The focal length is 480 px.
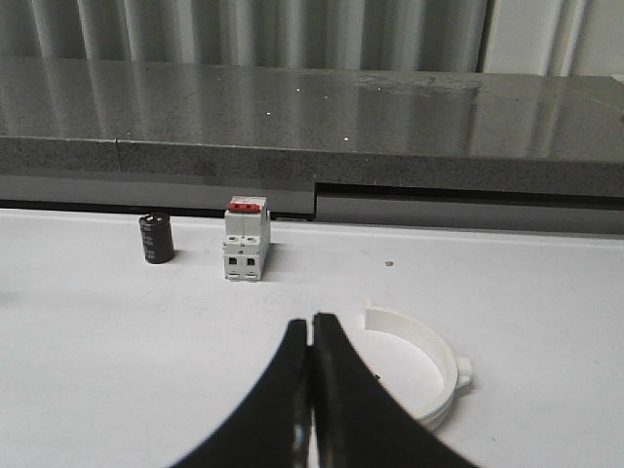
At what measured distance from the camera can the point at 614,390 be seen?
1.181ft

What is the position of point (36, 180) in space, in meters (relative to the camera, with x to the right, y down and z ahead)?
(-0.338, -0.052, 0.602)

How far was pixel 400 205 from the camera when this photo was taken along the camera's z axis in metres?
0.59

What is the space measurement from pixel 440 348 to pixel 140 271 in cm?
30.2

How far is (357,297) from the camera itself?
0.46 m

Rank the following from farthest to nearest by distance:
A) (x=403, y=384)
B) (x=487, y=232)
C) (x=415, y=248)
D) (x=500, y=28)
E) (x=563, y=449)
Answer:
(x=500, y=28) > (x=487, y=232) > (x=415, y=248) > (x=403, y=384) > (x=563, y=449)

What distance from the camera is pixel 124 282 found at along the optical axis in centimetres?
47.5

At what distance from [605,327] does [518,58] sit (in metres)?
0.77

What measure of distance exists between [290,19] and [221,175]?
22.98 inches

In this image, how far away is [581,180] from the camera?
54.2cm

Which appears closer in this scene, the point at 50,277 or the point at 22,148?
the point at 50,277

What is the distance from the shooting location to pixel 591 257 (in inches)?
21.11

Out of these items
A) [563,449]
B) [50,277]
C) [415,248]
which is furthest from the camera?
[415,248]

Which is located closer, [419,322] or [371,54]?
[419,322]

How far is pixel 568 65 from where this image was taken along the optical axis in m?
1.02

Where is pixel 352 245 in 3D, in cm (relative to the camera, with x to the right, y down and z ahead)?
(5.0, 2.6, 55.0)

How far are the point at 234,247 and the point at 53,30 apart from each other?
0.89 m

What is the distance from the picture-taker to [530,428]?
1.072 feet

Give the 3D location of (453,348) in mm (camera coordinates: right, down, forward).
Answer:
(120, 104, 398)

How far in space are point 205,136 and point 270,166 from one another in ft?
0.30

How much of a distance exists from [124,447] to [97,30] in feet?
3.27

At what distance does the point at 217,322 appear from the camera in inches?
16.60

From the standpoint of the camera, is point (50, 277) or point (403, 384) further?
point (50, 277)
